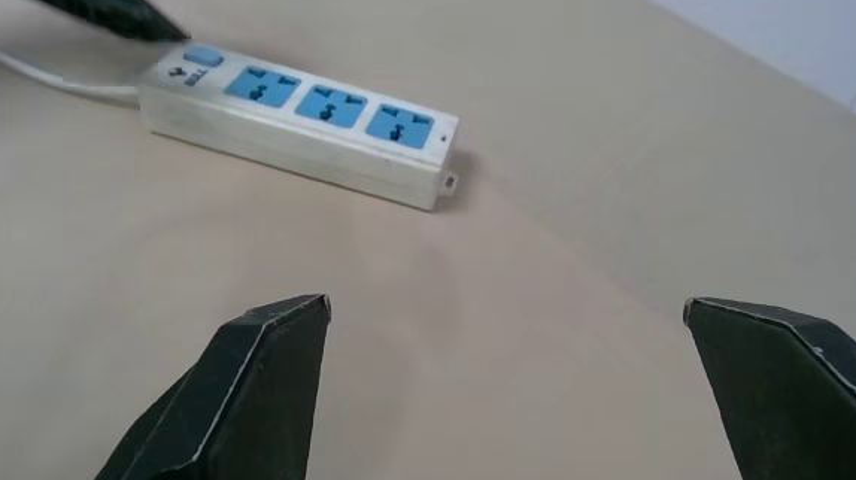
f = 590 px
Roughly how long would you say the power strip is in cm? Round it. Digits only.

17

